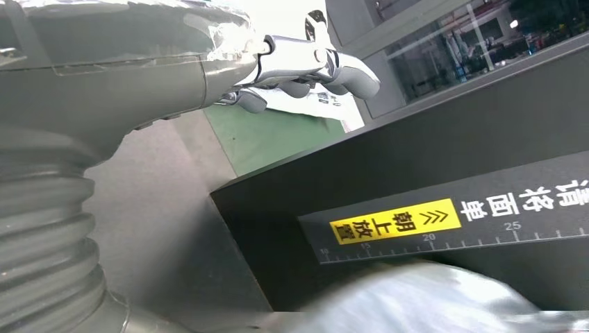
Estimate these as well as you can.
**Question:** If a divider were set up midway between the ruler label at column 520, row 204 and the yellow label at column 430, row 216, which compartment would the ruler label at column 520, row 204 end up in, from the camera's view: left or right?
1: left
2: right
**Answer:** 2

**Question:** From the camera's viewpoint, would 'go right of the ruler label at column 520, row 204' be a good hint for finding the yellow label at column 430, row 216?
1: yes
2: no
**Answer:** 2

